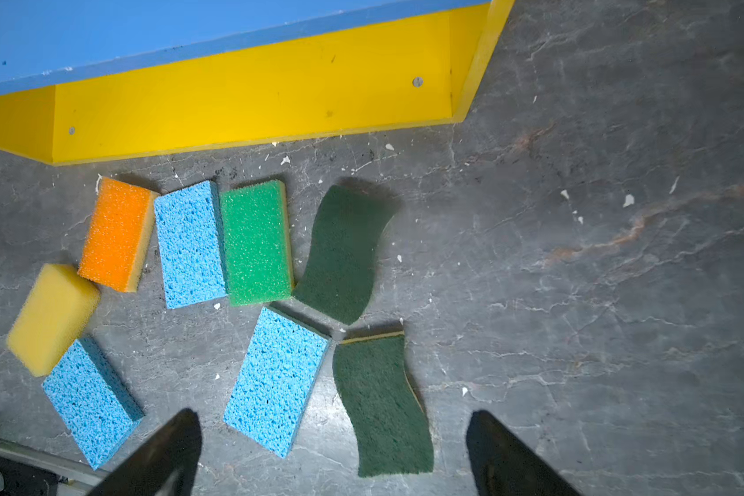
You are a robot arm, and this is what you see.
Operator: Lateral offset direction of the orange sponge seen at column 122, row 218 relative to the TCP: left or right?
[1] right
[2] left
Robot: [2]
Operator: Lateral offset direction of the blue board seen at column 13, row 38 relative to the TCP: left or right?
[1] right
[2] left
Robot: [2]
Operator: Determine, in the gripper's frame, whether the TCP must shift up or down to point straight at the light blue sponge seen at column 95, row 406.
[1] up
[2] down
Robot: [2]
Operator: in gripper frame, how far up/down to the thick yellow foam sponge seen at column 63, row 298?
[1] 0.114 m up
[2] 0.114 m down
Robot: [2]
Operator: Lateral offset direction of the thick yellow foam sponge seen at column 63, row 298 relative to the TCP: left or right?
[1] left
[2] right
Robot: [1]
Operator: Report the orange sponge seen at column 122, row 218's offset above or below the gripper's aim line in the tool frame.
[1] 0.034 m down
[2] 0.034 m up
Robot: [1]
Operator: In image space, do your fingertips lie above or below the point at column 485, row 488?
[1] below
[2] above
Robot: [2]
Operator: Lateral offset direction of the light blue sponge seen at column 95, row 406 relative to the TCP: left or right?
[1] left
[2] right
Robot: [1]
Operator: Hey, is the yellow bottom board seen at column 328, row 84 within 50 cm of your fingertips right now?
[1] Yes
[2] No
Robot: [1]
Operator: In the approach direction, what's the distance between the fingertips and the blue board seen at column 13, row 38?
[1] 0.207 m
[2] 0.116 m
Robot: [1]
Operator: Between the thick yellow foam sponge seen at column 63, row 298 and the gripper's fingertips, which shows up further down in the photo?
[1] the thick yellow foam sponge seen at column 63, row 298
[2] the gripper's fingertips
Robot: [2]
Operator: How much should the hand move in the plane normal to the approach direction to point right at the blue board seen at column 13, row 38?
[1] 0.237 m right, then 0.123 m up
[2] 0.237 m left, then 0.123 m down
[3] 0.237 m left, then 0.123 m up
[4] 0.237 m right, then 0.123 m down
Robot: [3]
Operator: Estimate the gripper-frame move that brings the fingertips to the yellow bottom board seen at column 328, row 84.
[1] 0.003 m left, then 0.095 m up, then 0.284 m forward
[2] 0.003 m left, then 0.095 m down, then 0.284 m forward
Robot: [1]
